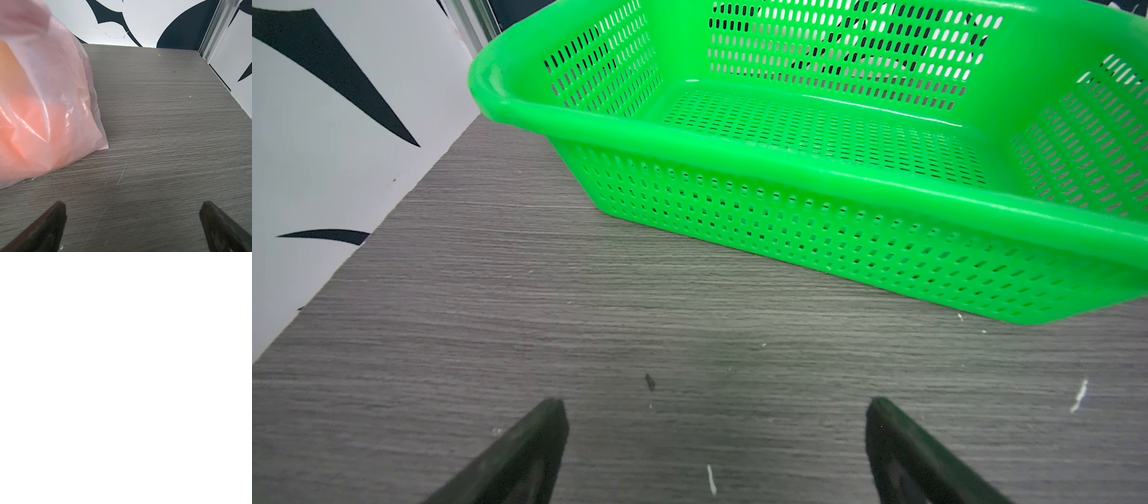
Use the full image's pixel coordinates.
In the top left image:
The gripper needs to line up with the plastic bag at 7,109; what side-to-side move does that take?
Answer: Something like 3.3 in left.
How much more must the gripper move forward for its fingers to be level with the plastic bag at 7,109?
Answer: Around 0.8 in to go.
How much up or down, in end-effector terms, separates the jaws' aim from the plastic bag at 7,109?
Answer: The plastic bag at 7,109 is 2.3 in up.
